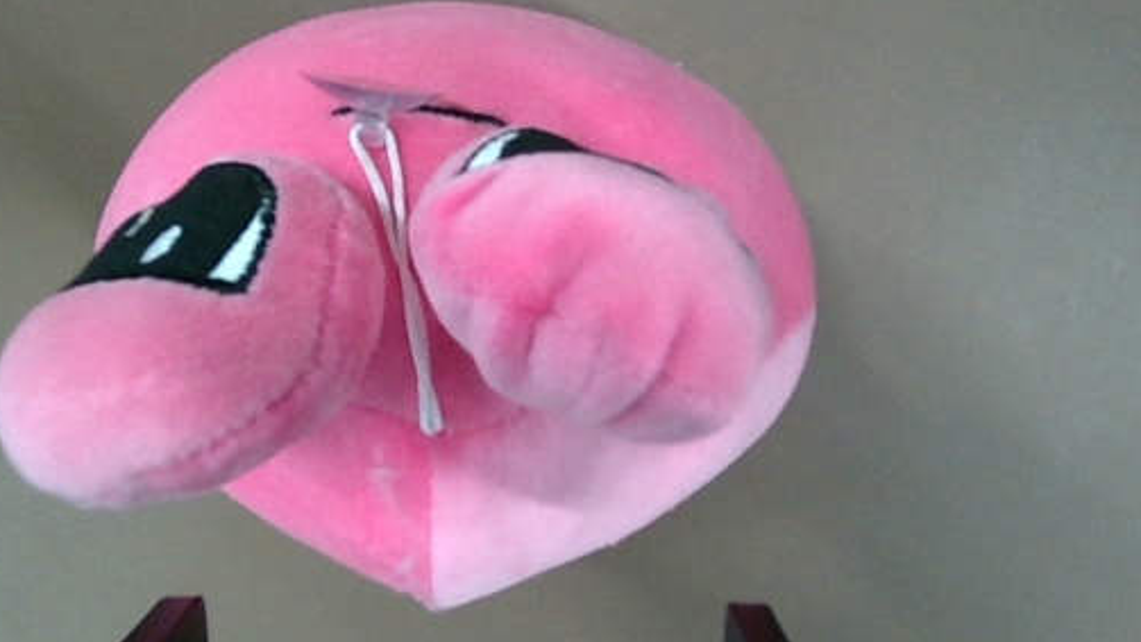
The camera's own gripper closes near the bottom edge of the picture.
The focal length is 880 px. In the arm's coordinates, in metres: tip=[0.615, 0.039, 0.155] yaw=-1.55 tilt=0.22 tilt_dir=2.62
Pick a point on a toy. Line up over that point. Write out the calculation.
Toy: pixel (450, 289)
Spot straight below the gripper: (491, 566)
Error right in the picture ≈ 0.001 m
Error up in the picture ≈ 0.071 m
Picture right, in the arm's axes = (cos(yaw), sin(yaw)) = (cos(-1.55), sin(-1.55)) = (0.021, -1.000)
Picture up, in the arm's axes = (-sin(yaw), cos(yaw)) = (1.000, 0.021)
Move = error right * picture right + error up * picture up = 0.001 * (0.021, -1.000) + 0.071 * (1.000, 0.021) = (0.071, 0.000) m
Goal = tip + move = (0.615, 0.039) + (0.071, 0.000) = (0.686, 0.039) m
Distance to move = sqrt(0.071^2 + 0.000^2) = 0.071 m
Lined up before the move (within 0.02 m)? 0.071 >= 0.02, so no
